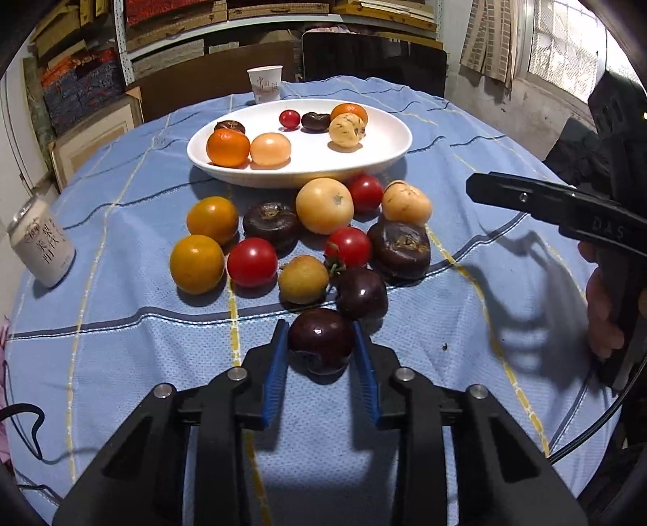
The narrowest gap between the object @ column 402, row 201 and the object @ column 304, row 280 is 6.6 centimeters.
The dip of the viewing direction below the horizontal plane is 52 deg.
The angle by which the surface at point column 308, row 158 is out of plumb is 88 deg.
